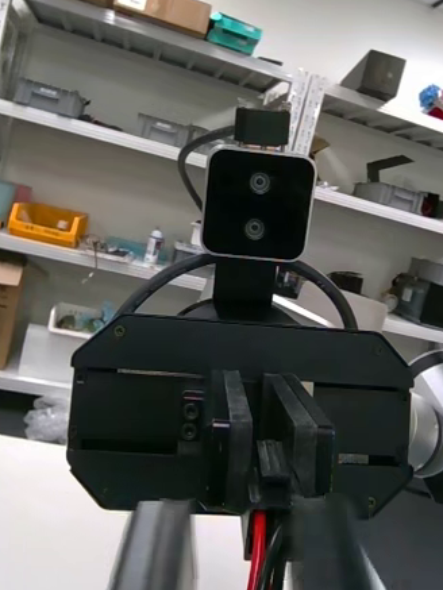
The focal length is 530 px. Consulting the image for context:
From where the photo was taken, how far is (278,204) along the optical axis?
0.195m

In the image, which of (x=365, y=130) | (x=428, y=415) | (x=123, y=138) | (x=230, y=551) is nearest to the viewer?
(x=428, y=415)

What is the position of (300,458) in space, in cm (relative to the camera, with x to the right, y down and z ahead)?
(1.6, 3.4, 10.9)

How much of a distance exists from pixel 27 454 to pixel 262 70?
2142mm

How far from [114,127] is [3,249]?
850 mm

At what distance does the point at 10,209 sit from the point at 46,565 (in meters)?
2.396

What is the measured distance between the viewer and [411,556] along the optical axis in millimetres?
2186

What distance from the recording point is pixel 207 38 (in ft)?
7.803

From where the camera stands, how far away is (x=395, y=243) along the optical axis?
335.8 cm

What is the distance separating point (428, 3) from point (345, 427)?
10.902 feet

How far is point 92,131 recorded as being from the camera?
8.313 feet

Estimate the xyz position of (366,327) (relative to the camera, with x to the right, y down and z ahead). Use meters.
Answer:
(0.677, 0.150, 2.437)

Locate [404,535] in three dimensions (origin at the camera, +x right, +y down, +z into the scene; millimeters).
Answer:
(817, 1075, 2342)

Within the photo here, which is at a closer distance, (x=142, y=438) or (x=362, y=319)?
(x=142, y=438)

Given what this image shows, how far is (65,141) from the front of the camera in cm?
297.0

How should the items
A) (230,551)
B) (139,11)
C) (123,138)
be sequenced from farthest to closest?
(123,138) > (139,11) > (230,551)

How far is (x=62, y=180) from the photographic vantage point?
9.869 ft

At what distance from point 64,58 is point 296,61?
1.236 meters

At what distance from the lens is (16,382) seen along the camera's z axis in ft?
8.619

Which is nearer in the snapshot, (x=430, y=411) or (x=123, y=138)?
(x=430, y=411)

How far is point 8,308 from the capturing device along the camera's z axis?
8.686 ft

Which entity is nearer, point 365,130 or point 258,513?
point 258,513

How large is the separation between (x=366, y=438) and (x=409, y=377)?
25 millimetres
